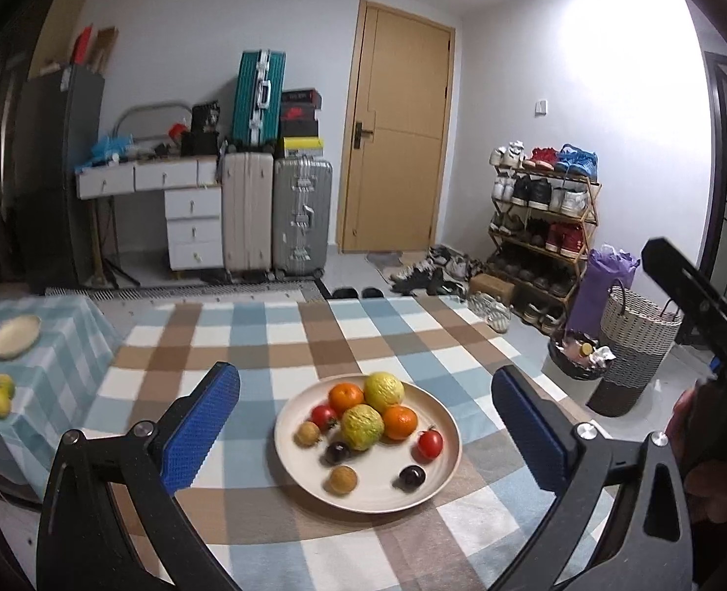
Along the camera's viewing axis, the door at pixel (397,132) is 2213 mm out.
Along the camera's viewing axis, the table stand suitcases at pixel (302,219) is 1730 mm out.
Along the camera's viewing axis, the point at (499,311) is 1477 mm out.
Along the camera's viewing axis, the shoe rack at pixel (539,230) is 1522 mm out.
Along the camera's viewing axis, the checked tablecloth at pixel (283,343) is 486 mm out.
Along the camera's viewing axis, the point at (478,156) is 2174 mm out.
